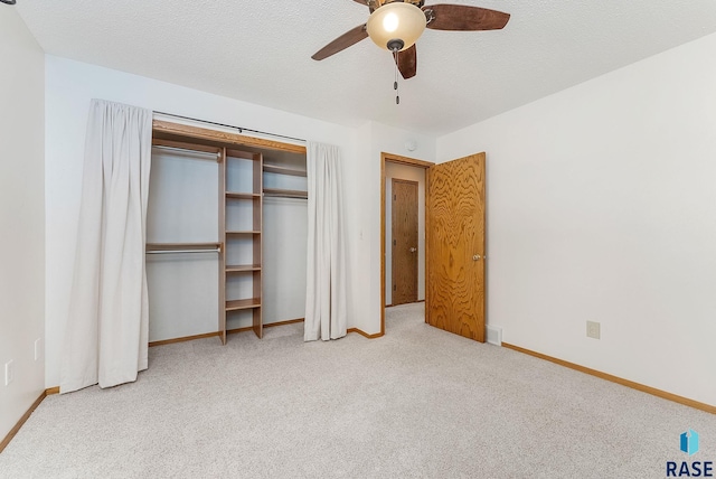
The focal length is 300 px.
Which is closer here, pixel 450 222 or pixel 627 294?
pixel 627 294

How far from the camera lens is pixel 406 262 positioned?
504 cm

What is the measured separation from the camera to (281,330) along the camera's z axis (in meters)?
3.57

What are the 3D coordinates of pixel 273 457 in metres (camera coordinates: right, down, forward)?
(-0.43, 1.11, 1.53)

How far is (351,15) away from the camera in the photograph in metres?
1.77

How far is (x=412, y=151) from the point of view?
3.70m

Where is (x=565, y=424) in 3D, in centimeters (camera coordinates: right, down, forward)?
(123, 110, 178)

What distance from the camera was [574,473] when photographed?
4.64 ft

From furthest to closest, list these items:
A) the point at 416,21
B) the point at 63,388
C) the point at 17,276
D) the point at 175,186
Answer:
the point at 175,186
the point at 63,388
the point at 17,276
the point at 416,21

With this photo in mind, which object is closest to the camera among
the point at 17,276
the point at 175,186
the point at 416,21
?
the point at 416,21

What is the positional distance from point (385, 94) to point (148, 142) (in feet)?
6.66

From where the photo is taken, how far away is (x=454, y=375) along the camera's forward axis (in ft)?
7.95

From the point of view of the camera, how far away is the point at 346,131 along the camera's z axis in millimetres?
3580

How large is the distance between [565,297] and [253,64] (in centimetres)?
323

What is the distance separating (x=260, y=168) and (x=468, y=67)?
214cm

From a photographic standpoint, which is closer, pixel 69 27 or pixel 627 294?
pixel 69 27

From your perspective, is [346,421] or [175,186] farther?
[175,186]

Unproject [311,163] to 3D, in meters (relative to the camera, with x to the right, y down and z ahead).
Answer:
(-0.50, -0.81, 3.21)

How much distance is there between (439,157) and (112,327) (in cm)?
377

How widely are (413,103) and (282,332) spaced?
2845 mm

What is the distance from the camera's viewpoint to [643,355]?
2.21 metres

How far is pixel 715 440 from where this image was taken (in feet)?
5.43

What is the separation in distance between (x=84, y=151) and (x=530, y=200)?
3.76 metres
